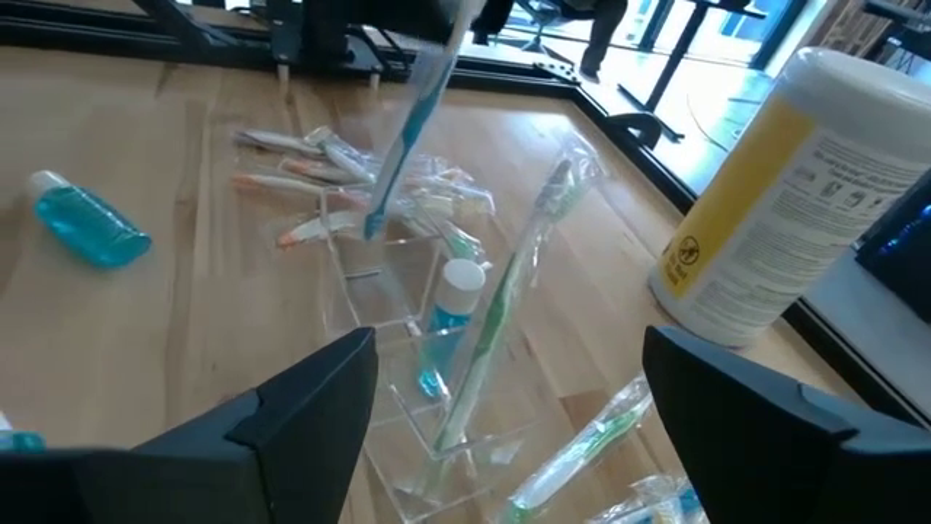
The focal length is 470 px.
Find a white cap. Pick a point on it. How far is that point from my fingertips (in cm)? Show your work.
Where the fingertips would meet: pixel (520, 341), depth ≈ 10.9 cm
White cap: pixel (460, 284), depth ≈ 23.5 cm
Ahead = object depth - fingertip depth = 23.5 - 10.9 = 12.6 cm
Right of the fingertips ≈ -1.8 cm
Down from the fingertips ≈ -0.7 cm
Straight-line distance = sqrt(ahead^2 + right^2 + down^2) = sqrt(12.6^2 + (-1.8)^2 + (-0.7)^2) = 12.7 cm
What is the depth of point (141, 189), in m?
0.353
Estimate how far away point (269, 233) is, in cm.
35.5
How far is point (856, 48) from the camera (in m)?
4.016
